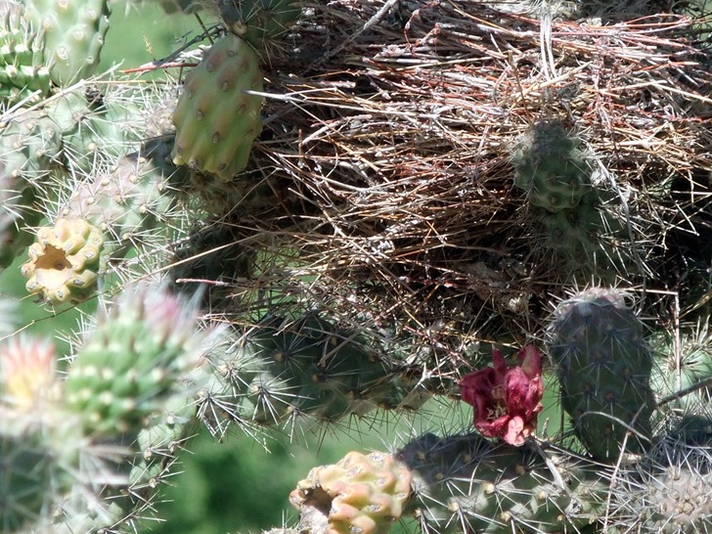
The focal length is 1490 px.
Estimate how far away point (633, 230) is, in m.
0.384
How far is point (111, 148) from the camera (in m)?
0.421
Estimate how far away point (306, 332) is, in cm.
40.3
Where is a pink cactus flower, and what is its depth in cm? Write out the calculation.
Position in the image: (506, 396)
Edges: (492, 436), (524, 346)
Size in the image = √((524 - 492)² + (436 - 346)²) = 96 px
Physical size ≈ 2.2 cm
Distance = focal length · physical size / size in the image = 1490 · 2.2 / 96 = 34.1 cm
